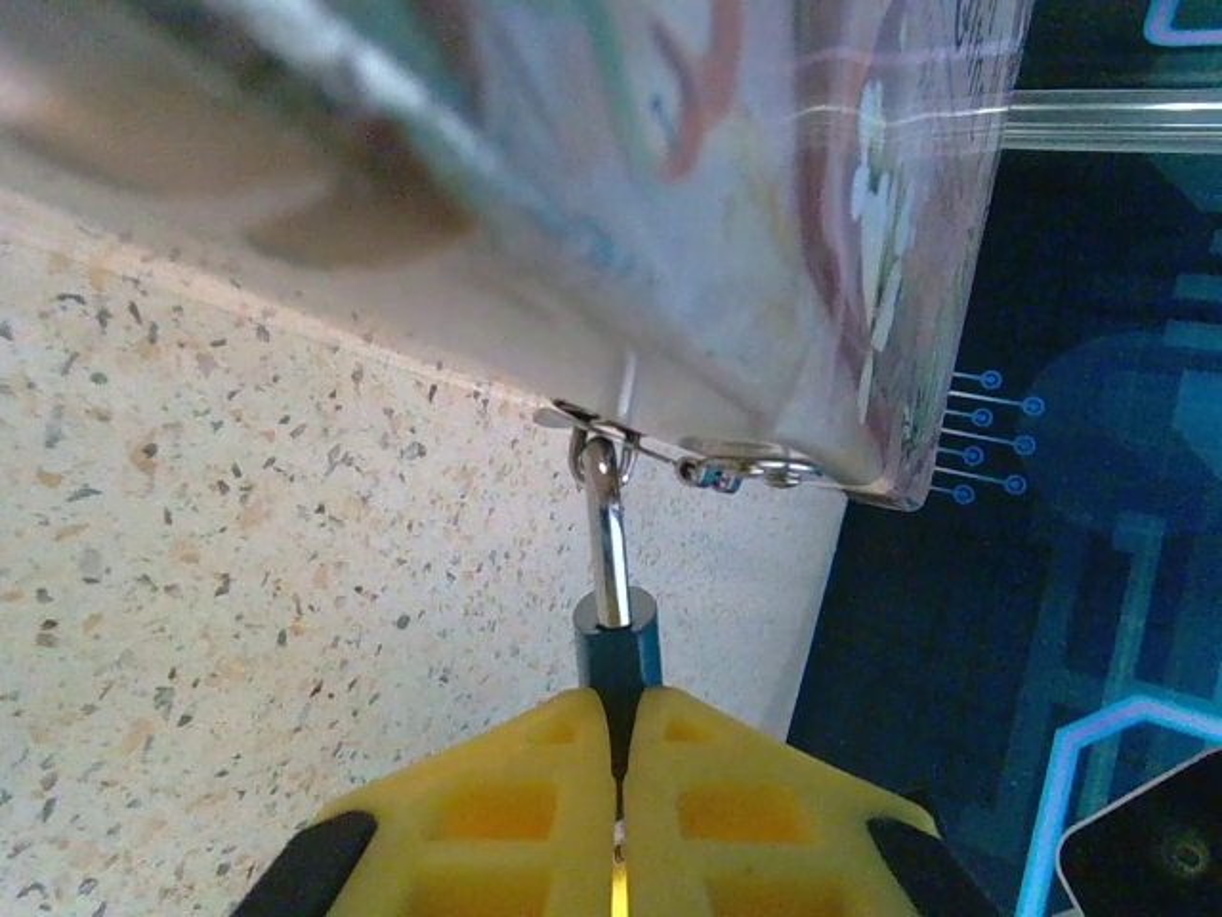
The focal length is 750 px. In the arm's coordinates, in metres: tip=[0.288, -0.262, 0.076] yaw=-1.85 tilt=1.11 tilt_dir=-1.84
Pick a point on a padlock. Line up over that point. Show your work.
Padlock: at (621, 650)
Going straight down, the gripper lands at: (260, 586)
Gap right in the image ≈ 0.001 m
Gap up in the image ≈ 0.012 m (measured in the arm's xy plane; from this camera angle, the point appears below the landing spot)
Image right, in the arm's axes = (cos(yaw), sin(yaw)) = (cos(-1.85), sin(-1.85)) = (-0.276, -0.961)
Image up, in the arm's axes = (-sin(yaw), cos(yaw)) = (0.961, -0.276)
Move = gap right × image right + gap up × image up = 0.001 × (-0.276, -0.961) + 0.012 × (0.961, -0.276) = (0.011, -0.004) m
Target = tip + move = (0.288, -0.262) + (0.011, -0.004) = (0.299, -0.266) m
Length of the move = √(0.011² + (-0.004)²) = 0.012 m
Lined up before moving (within 0.02 m)? 0.012 < 0.02, so yes
